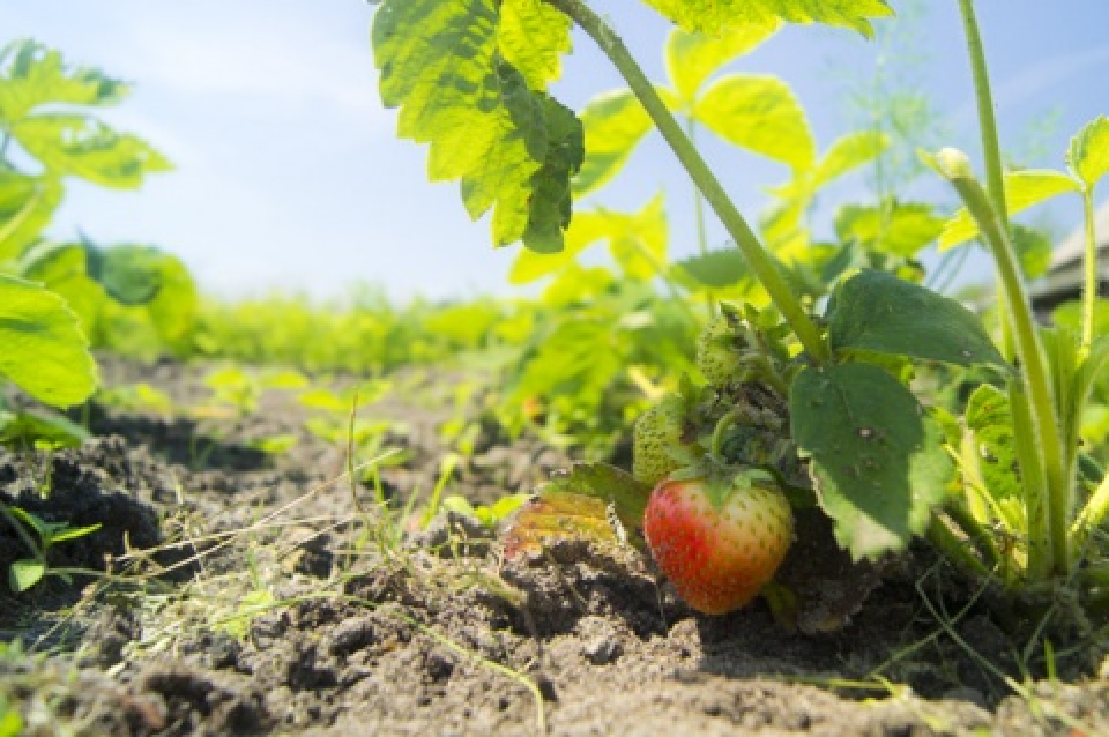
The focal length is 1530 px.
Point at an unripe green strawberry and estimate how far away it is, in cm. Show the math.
Pixel: (717, 539)
Edge pixels: (643, 530), (789, 546)
Span in pixels = √((789 − 643)² + (546 − 530)²) = 147 px
True span ≈ 3.1 cm
Distance from the camera = focal length × true span ÷ span in pixels = 1530 × 3.1 ÷ 147 = 32.3 cm
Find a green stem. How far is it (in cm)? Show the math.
Pixel: (1029, 375)
Edge pixels: (969, 176), (1066, 569)
Span in pixels = √((1066 − 969)² + (569 − 176)²) = 405 px
True span ≈ 8.1 cm
Distance from the camera = focal length × true span ÷ span in pixels = 1530 × 8.1 ÷ 405 = 30.6 cm
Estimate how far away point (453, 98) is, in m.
0.32
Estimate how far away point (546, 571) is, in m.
0.36
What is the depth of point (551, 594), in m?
0.35
